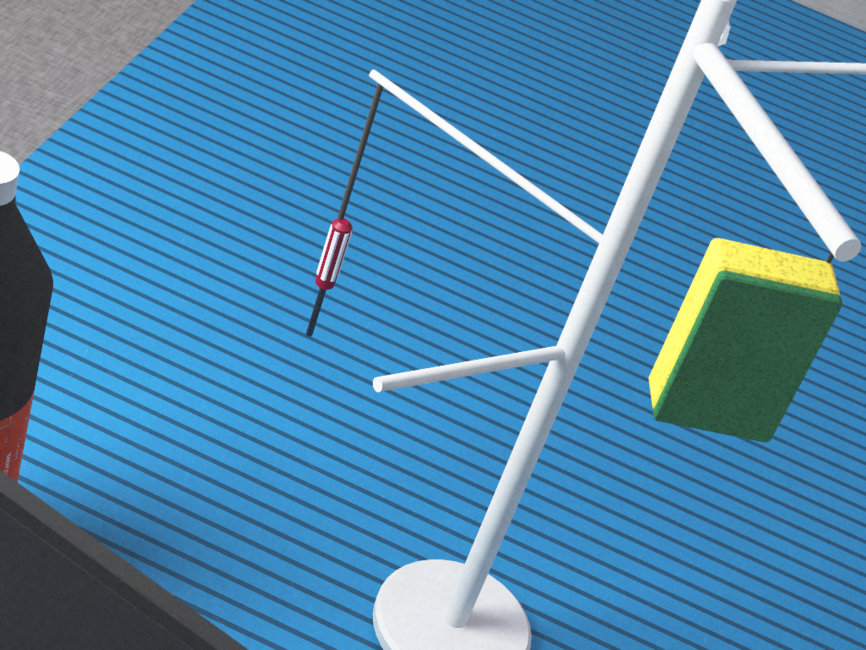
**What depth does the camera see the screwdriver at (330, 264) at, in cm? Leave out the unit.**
118

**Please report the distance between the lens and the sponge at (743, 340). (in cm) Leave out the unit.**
85

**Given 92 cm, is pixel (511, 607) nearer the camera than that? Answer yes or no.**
No

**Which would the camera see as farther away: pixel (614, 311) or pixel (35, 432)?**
pixel (614, 311)

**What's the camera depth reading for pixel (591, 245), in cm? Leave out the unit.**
165

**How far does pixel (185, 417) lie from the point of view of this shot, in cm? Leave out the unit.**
135

